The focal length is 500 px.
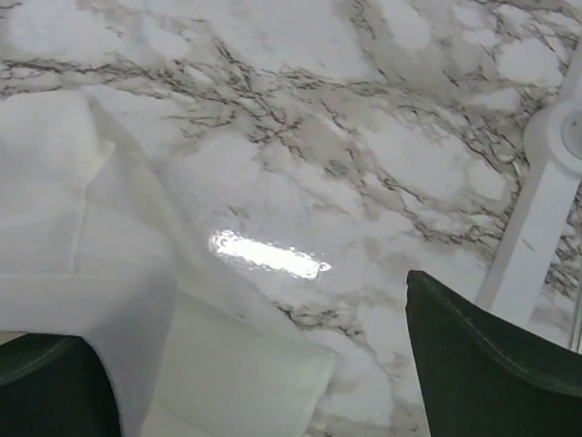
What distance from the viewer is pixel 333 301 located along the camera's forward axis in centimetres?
31.6

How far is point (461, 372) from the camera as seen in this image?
95mm

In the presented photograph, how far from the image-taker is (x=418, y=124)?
0.34m

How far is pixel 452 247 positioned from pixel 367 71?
0.14 metres

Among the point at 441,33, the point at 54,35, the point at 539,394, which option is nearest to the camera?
the point at 539,394

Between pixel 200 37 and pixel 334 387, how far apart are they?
240 mm

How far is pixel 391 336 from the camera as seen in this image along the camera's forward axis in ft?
1.05

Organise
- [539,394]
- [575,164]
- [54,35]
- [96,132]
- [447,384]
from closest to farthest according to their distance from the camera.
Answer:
[539,394] < [447,384] < [96,132] < [54,35] < [575,164]

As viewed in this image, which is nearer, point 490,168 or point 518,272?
point 518,272

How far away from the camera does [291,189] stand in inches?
12.62

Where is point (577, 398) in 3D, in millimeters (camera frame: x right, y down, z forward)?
(33, 20, 55)

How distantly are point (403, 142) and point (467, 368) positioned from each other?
265 millimetres

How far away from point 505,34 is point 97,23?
0.29 metres

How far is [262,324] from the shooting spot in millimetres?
302

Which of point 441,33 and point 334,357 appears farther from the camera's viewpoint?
point 441,33

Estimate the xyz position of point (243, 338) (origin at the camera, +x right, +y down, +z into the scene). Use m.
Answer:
(-0.028, 0.072, 0.297)

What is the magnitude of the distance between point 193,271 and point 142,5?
17.4 cm

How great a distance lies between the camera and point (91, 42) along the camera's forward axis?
0.31 meters

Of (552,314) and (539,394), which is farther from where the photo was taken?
(552,314)

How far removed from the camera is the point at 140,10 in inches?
12.51

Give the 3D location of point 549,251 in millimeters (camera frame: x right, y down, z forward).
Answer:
(175, 22, 329)

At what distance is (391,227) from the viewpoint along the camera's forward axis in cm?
33.0

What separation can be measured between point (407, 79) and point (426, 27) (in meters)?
0.05
